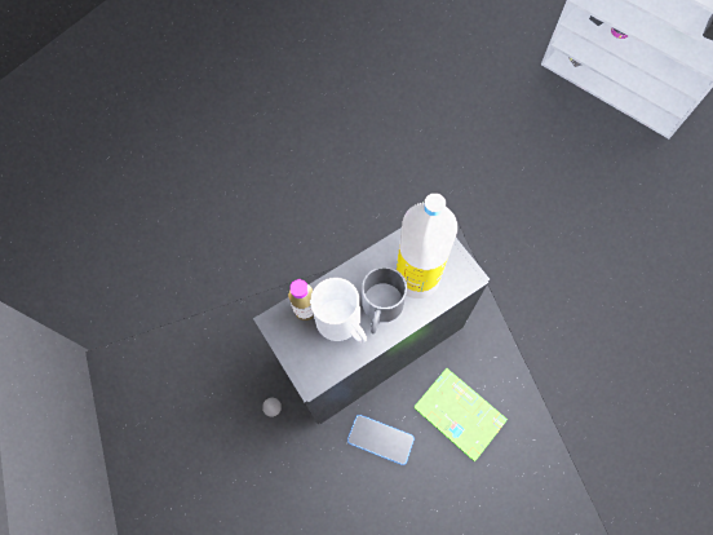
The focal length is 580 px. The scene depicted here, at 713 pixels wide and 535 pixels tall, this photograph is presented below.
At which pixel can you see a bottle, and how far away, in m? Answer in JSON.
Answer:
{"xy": [425, 246], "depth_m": 0.903}

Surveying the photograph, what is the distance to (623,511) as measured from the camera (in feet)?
6.977

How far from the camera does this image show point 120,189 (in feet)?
8.714

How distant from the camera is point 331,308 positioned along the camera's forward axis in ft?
3.659

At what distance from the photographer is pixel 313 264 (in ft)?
8.218

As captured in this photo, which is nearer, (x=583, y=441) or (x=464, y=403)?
(x=464, y=403)

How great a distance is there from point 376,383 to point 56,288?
1.758 meters

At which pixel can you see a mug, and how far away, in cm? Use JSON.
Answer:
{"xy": [337, 308], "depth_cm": 111.5}

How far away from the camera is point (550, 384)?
2.300m

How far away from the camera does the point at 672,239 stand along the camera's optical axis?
2527mm

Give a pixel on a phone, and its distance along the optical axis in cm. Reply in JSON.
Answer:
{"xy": [380, 440], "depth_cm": 133.0}

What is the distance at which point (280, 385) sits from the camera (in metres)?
1.387

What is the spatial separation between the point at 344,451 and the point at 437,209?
713 millimetres

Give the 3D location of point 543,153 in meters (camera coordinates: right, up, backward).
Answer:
(0.877, 0.537, -2.701)

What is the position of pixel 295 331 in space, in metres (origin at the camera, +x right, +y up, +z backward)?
(-0.117, -0.122, -1.103)

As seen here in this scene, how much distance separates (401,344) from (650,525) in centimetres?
159.1

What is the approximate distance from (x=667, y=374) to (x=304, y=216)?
1.637 meters

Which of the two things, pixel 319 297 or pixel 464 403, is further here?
pixel 464 403

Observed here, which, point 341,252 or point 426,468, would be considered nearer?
point 426,468

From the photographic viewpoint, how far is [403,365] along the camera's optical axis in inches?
53.52
